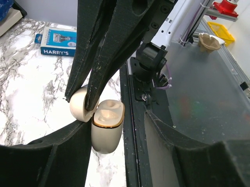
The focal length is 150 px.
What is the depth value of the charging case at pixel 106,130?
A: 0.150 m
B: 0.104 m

B

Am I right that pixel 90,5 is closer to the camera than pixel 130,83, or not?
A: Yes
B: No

A

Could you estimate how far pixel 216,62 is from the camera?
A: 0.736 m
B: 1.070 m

A

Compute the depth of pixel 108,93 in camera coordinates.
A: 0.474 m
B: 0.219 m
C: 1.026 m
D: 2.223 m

A

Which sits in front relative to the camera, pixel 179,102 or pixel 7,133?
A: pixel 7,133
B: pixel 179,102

A

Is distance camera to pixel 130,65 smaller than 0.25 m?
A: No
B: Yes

A

